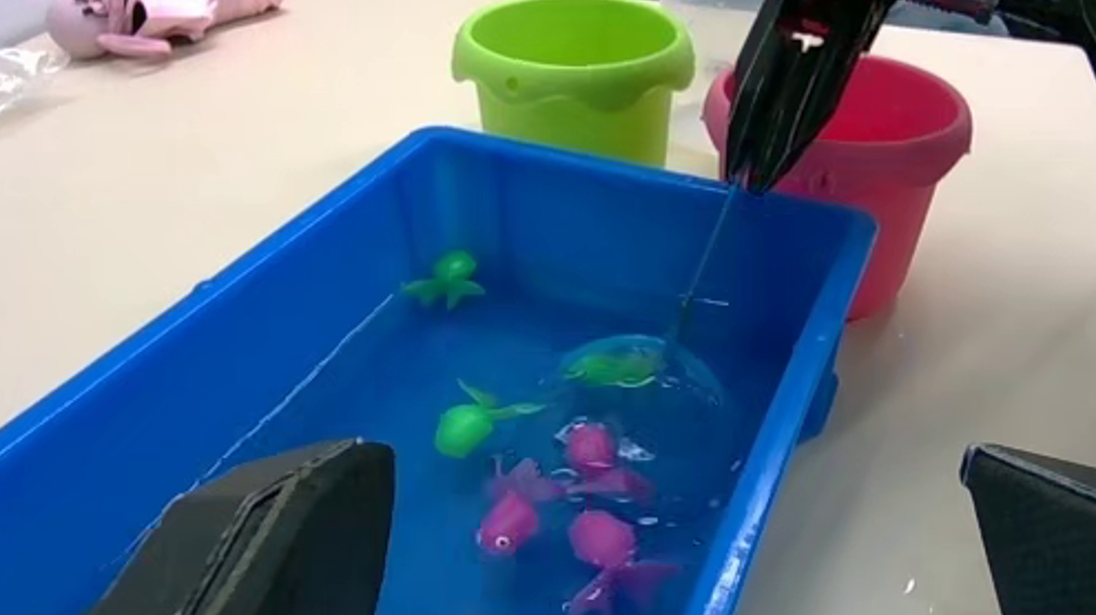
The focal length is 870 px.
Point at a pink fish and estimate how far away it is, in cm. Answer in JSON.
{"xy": [512, 520], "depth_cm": 27.6}
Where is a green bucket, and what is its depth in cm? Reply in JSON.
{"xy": [572, 69], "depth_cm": 37.2}
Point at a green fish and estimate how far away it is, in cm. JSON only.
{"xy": [452, 273], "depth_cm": 37.6}
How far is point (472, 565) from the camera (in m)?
0.271
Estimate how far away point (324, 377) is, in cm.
33.2
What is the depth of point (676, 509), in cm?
28.6
